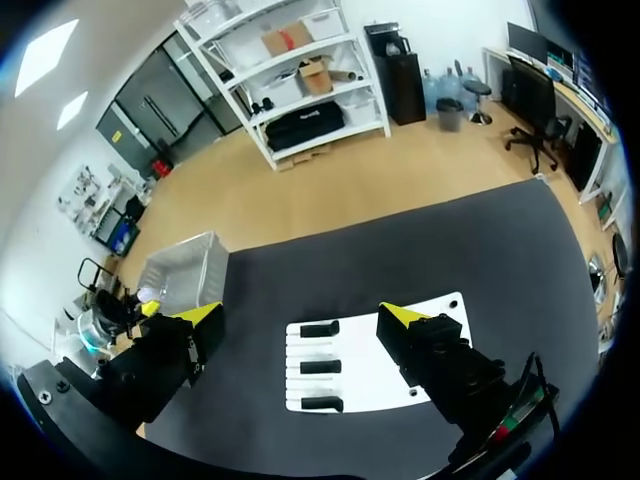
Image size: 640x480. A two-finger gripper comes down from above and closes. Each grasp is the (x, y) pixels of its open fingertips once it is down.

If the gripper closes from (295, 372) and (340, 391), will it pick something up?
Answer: No

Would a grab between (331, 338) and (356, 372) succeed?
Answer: No

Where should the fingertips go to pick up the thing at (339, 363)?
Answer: [[323, 354], [324, 379]]

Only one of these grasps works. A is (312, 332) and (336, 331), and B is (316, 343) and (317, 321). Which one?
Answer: B

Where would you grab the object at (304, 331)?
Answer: [[322, 320], [323, 343]]

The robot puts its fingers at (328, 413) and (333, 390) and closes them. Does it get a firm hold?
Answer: Yes

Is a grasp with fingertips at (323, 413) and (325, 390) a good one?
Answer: Yes

